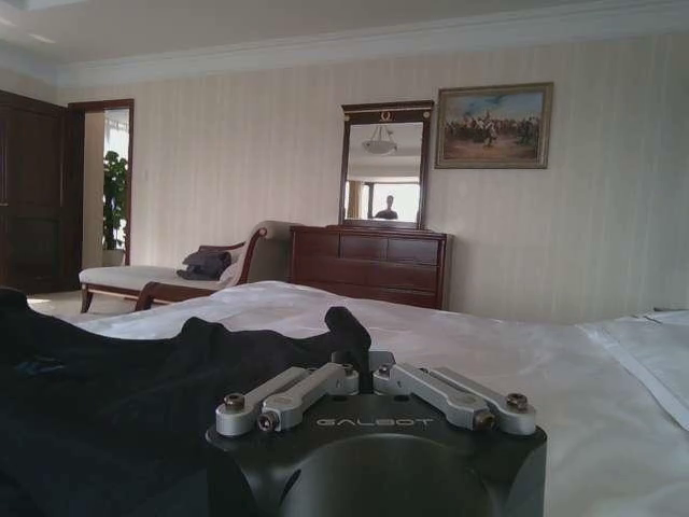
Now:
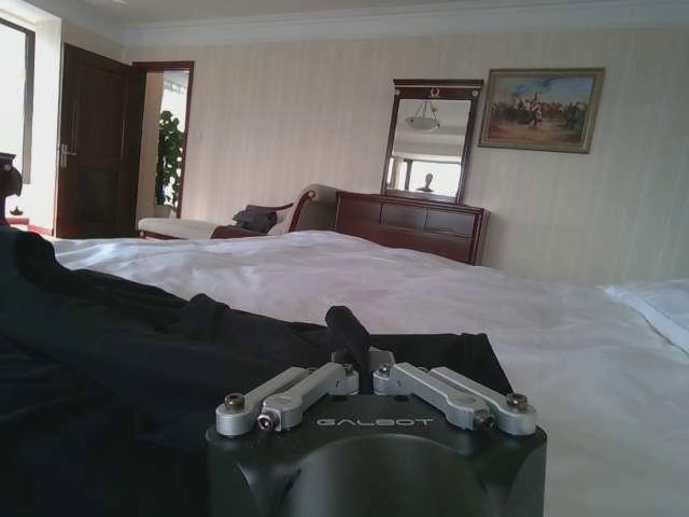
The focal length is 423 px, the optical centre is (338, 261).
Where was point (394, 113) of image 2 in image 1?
[345, 140]
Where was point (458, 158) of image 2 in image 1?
[417, 179]
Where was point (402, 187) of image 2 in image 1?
[363, 212]
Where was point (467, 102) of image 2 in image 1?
[419, 124]
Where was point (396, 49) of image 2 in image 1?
[342, 74]
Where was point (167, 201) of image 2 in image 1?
[118, 246]
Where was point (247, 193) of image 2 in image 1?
[198, 232]
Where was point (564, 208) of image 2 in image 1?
[528, 226]
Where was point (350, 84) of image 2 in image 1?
[298, 113]
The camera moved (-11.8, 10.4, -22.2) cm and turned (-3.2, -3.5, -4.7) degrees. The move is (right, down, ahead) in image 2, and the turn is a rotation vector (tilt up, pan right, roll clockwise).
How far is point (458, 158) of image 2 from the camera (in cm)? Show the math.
Same point in image 1: (417, 179)
Lens distortion: small
With the camera's turn undone = (417, 179) rotated by (3.2, 3.5, 4.7) degrees = (453, 161)
Disparity in x = 453 - 458 = -5 px, too small to triangulate
Depth ≈ 346.1 cm
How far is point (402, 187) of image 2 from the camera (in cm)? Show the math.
Same point in image 1: (363, 212)
Lens distortion: small
With the camera's turn undone = (363, 212) rotated by (3.2, 3.5, 4.7) degrees = (394, 191)
Disparity in x = 394 - 402 = -8 px, too small to triangulate
Depth ≈ 366.3 cm
